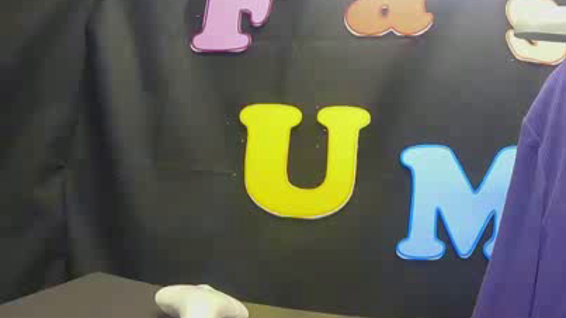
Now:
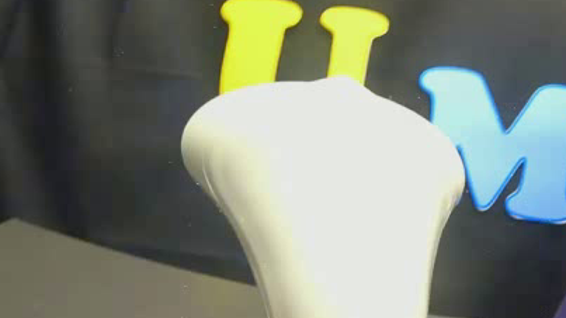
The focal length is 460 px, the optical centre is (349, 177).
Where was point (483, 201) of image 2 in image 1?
[464, 250]
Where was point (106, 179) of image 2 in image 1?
[159, 253]
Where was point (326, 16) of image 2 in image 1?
[321, 114]
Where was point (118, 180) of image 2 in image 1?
[169, 254]
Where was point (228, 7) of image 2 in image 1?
[244, 114]
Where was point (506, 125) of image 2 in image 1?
[475, 186]
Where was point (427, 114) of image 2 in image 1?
[410, 186]
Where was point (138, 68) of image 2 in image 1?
[178, 165]
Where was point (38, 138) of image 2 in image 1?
[102, 222]
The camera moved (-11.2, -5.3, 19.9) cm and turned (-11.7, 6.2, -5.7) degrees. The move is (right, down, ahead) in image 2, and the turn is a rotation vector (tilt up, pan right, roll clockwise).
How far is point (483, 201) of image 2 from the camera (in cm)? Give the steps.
Match in image 1: (464, 250)
Lens distortion: too large to triangulate
Estimated depth: about 89.1 cm
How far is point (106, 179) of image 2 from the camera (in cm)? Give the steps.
Match in image 1: (159, 253)
Lens distortion: too large to triangulate
Estimated depth: about 80.8 cm
